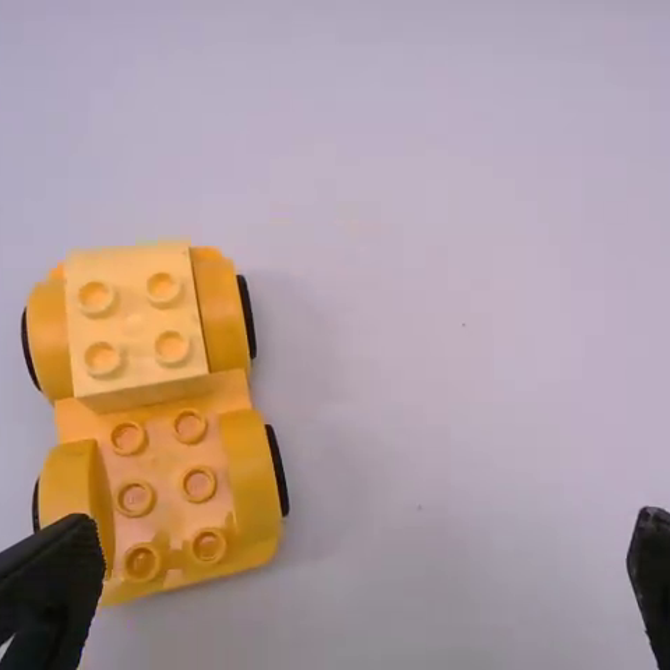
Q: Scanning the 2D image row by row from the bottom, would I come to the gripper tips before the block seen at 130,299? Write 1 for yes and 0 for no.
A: 1.
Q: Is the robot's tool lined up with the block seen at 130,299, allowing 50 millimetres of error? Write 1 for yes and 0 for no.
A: 0
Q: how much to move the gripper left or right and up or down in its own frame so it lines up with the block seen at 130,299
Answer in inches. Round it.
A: It's 2 inches left and 1 inch up in the gripper's frame.
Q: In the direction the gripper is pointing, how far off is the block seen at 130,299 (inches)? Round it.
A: Still 2 inches.
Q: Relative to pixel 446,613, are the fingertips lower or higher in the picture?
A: In the picture, the fingertips appear higher than pixel 446,613.
